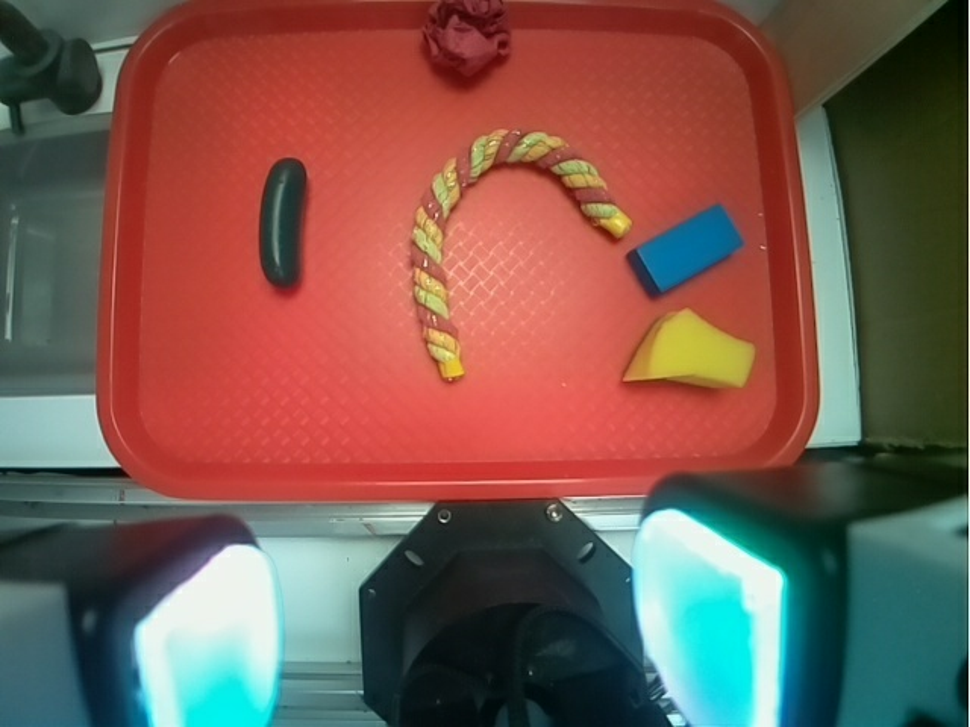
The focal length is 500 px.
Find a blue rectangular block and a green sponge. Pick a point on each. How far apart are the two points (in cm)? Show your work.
Blue rectangular block: at (685, 250), depth ≈ 28.5 cm
Green sponge: at (690, 353), depth ≈ 27.0 cm
Difference across the image ≈ 6.0 cm
Depth difference = 28.5 - 27.0 = 1.5 cm
Total distance = √(difference across the image² + depth difference²) = √(6.0² + 1.5²) = 6.2 cm
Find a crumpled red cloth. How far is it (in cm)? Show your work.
Pixel: (466, 37)
Edge pixels: (426, 39), (510, 39)
Apparent size = 510 - 426 = 84 px
Real size ≈ 4.8 cm
Distance = focal length · real size / apparent size = 500 · 4.8 / 84 = 28.6 cm
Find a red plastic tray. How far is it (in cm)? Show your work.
Pixel: (153, 439)
Edge pixels: (103, 250), (807, 250)
Apparent size = 807 - 103 = 704 px
Real size ≈ 41.5 cm
Distance = focal length · real size / apparent size = 500 · 41.5 / 704 = 29.5 cm
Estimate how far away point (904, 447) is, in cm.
27.7
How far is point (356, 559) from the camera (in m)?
0.283
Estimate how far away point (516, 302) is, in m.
0.291
